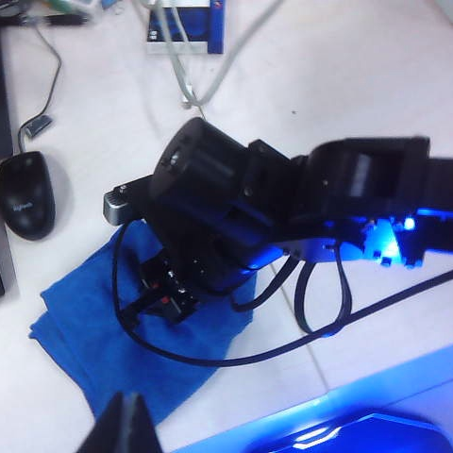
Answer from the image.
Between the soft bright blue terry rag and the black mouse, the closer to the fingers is the soft bright blue terry rag.
